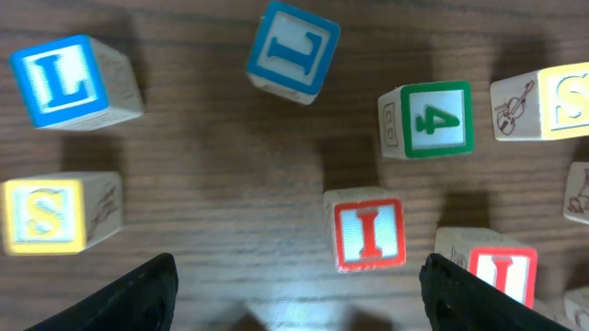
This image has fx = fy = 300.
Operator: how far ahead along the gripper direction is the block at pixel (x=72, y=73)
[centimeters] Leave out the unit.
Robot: 4.7
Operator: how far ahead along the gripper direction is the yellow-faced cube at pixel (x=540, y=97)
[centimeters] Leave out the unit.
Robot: 5.2
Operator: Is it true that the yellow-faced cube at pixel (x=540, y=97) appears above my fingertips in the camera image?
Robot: yes
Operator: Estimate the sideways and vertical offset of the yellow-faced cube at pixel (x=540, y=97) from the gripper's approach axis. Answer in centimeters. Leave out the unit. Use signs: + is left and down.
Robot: (-10.2, -4.3)
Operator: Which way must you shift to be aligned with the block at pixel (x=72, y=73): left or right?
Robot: left
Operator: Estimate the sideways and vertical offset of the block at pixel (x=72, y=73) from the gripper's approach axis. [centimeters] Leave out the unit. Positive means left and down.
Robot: (8.6, -5.4)
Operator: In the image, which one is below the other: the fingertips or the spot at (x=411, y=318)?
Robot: the spot at (x=411, y=318)
